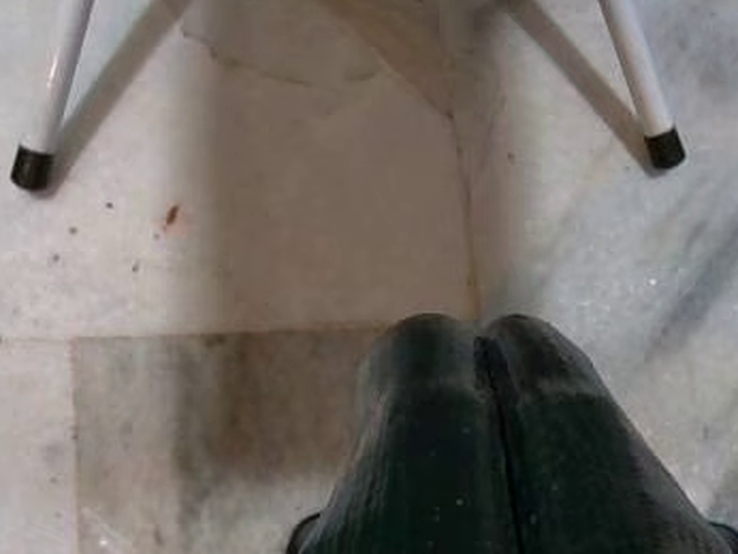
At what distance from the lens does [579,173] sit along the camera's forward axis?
712 millimetres

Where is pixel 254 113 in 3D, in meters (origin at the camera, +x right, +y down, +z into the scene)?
(-0.092, -0.133, 0.711)

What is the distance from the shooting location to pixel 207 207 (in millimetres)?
693

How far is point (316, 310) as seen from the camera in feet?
2.23

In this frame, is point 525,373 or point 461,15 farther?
point 461,15

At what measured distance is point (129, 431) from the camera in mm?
655

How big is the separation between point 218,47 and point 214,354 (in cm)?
25.5

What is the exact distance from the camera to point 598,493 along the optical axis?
6.2 centimetres

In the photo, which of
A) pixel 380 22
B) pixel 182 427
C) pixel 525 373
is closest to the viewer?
pixel 525 373

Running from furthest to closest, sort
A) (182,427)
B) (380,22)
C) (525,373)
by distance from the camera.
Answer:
(380,22), (182,427), (525,373)

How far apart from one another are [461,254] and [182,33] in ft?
0.97

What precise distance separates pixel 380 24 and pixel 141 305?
0.30 meters

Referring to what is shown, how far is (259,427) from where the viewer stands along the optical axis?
0.66 m

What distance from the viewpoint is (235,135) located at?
70.7 cm

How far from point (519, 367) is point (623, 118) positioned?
0.69 metres

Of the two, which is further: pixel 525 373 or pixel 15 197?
pixel 15 197

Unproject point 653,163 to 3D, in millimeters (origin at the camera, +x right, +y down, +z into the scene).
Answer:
(239, -95, 714)

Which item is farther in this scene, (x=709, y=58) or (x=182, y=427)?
(x=709, y=58)

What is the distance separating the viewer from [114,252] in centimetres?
68.3

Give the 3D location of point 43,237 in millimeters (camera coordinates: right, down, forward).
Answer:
(-252, -30, 684)

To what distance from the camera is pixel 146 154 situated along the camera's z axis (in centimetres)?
70.1

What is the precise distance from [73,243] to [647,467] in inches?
26.31

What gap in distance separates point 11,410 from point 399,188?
34.1 centimetres
